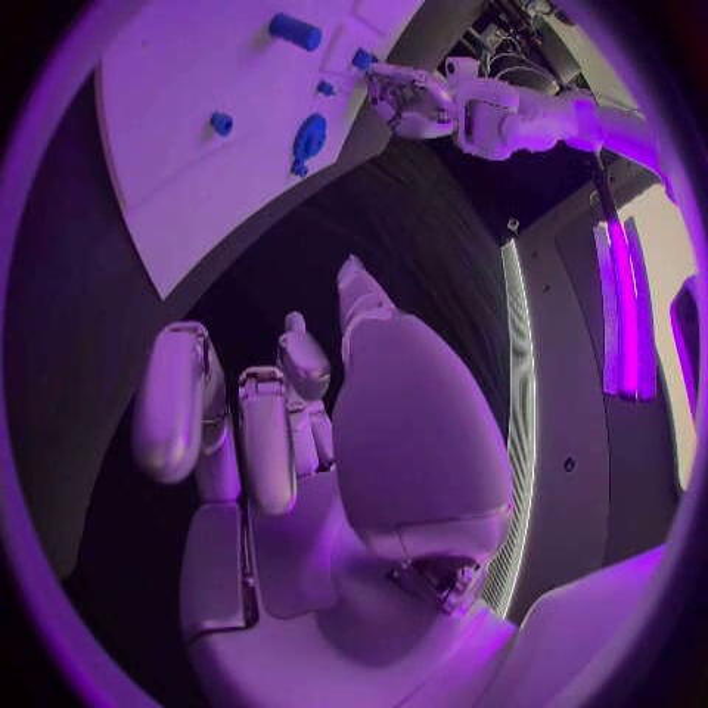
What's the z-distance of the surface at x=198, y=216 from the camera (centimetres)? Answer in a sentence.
The depth of the surface at x=198, y=216 is 14.9 cm.
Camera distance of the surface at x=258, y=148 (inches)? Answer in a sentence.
The distance from the camera to the surface at x=258, y=148 is 6.4 in.
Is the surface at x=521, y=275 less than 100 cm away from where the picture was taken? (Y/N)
N
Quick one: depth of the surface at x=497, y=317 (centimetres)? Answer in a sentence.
The surface at x=497, y=317 lies at roughly 165.1 cm from the camera.
